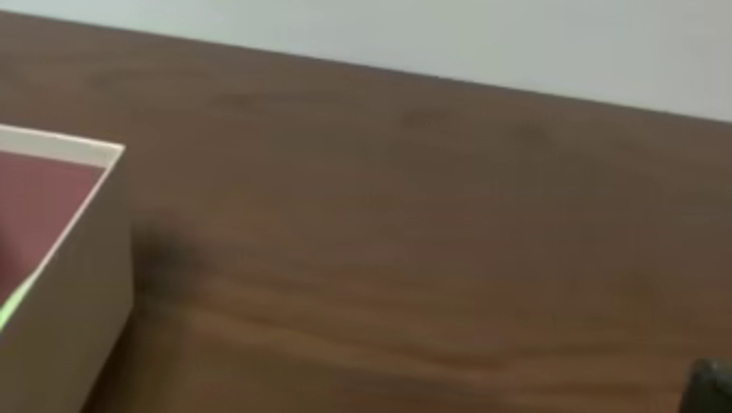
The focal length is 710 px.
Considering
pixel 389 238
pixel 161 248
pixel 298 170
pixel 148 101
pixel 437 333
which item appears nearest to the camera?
pixel 437 333

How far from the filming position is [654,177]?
0.51m

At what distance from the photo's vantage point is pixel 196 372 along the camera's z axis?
12.29 inches

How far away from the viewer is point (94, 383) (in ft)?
0.98

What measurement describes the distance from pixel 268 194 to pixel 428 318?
13.1 centimetres

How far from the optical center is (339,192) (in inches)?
17.42

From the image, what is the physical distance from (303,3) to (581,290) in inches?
12.95

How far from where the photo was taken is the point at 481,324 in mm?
363

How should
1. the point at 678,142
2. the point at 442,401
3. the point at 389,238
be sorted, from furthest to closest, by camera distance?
1. the point at 678,142
2. the point at 389,238
3. the point at 442,401

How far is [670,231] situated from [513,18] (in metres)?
0.21

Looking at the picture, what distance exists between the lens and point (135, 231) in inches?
15.13

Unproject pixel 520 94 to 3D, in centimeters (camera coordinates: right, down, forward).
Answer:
(13.0, -9.6, 60.0)

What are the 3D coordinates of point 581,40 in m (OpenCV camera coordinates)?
(0.173, -0.134, 0.569)

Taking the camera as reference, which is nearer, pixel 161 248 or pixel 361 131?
pixel 161 248

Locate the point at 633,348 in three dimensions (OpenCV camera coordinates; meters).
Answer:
(0.133, 0.070, 0.364)

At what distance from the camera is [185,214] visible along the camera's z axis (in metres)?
0.40

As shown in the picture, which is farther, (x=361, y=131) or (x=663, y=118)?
(x=663, y=118)

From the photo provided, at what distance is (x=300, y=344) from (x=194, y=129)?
208 millimetres

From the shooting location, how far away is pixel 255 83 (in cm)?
55.1

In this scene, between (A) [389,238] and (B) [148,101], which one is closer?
(A) [389,238]

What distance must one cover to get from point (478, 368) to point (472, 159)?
0.640ft

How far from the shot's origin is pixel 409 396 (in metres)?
0.32

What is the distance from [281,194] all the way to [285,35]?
0.22 m
